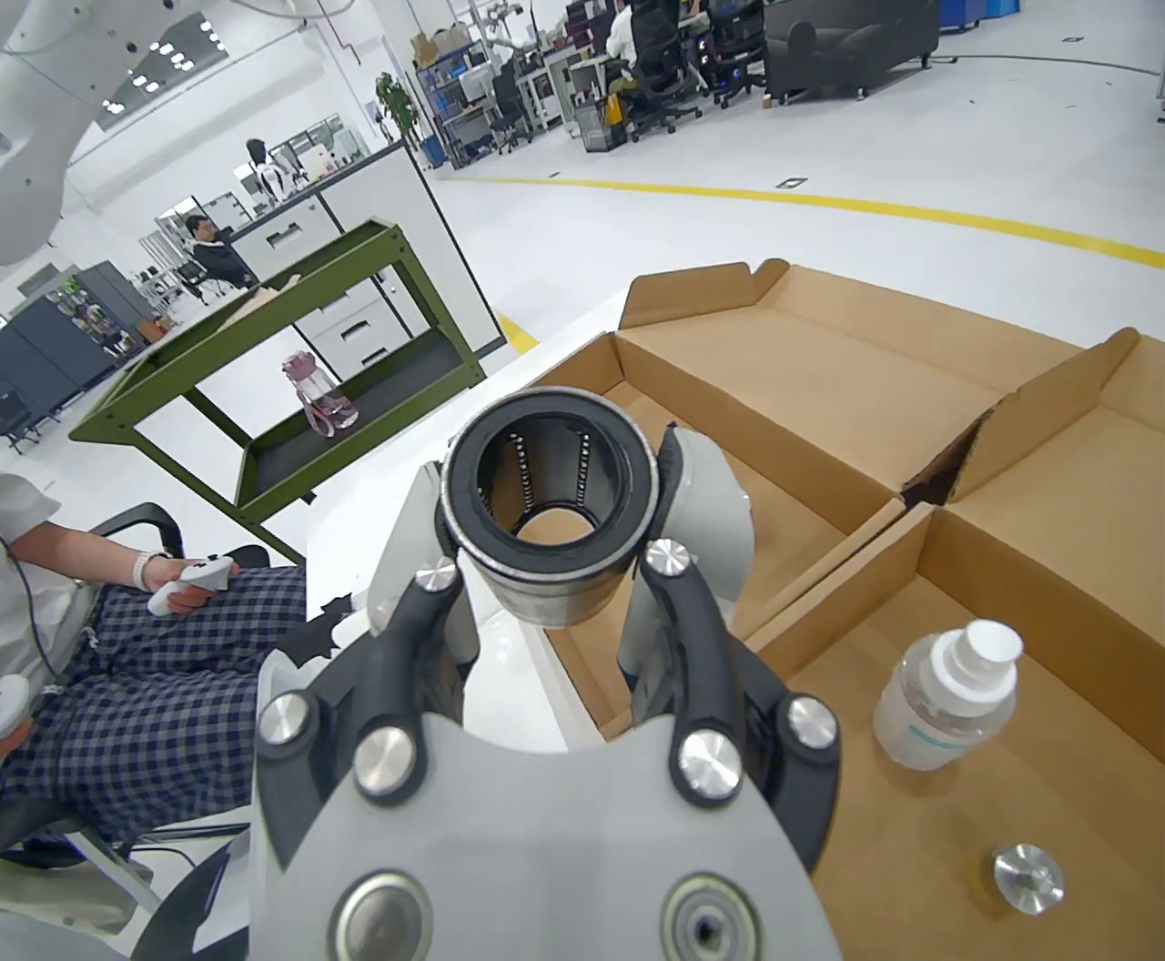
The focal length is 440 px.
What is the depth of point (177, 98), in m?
4.669
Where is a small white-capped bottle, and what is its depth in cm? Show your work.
Pixel: (946, 693)
Opposite edges: (917, 640), (983, 741)
Apparent size = √((983 - 917)² + (741 - 640)²) = 121 px
Real size ≈ 4.2 cm
Distance = focal length × real size / apparent size = 440 × 4.2 / 121 = 15.3 cm
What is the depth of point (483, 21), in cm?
492.4
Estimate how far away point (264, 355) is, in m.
3.578
